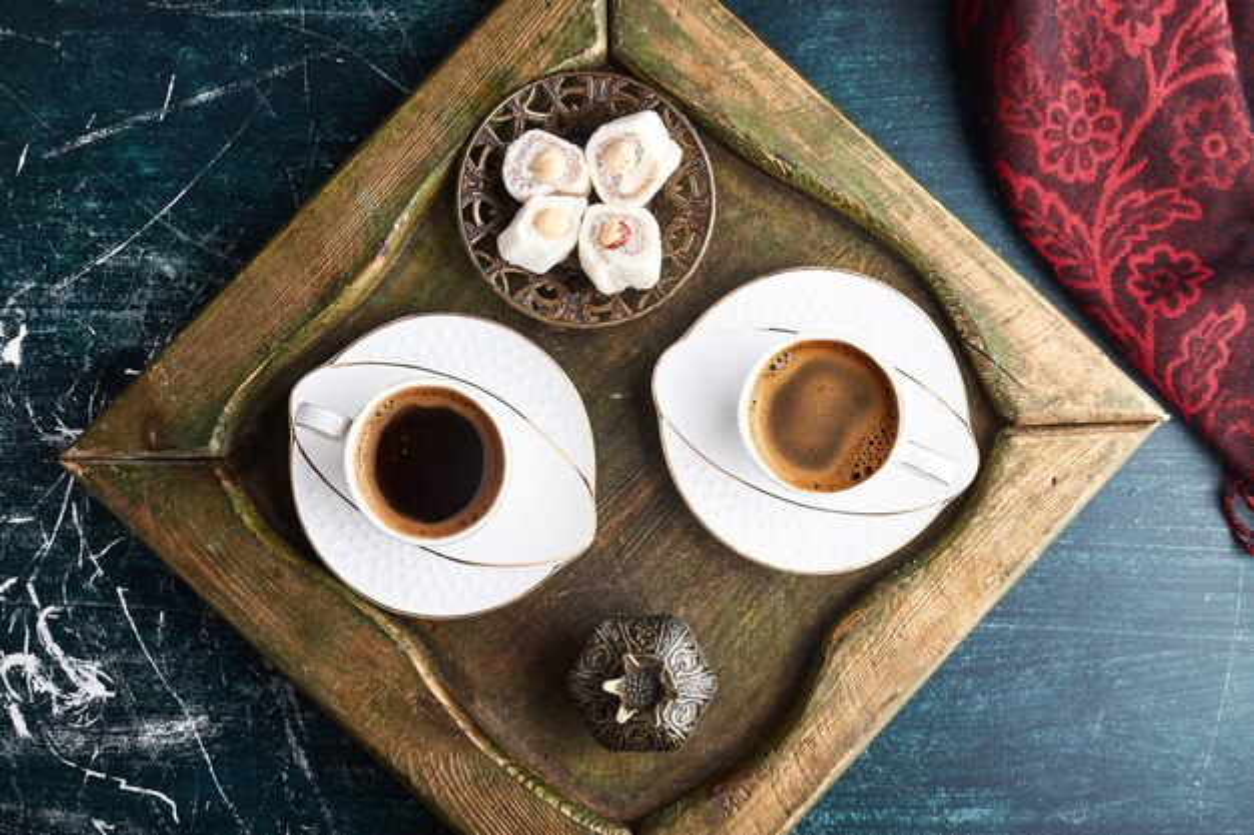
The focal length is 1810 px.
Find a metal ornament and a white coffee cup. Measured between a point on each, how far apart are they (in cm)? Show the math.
Metal ornament: pixel (642, 683), depth ≈ 66.1 cm
White coffee cup: pixel (900, 463), depth ≈ 64.8 cm
Offset in the image plane ≈ 12.3 cm
Depth offset = 66.1 - 64.8 = 1.3 cm
Straight-line distance = sqrt(offset in the image plane^2 + depth offset^2) = sqrt(12.3^2 + 1.3^2) = 12.4 cm
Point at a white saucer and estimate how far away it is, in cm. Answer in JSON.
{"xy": [722, 469], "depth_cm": 65.8}
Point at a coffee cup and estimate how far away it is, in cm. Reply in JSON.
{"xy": [842, 425], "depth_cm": 65.9}
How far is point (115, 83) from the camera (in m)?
0.75
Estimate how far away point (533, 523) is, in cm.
66.2
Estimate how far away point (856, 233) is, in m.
0.69
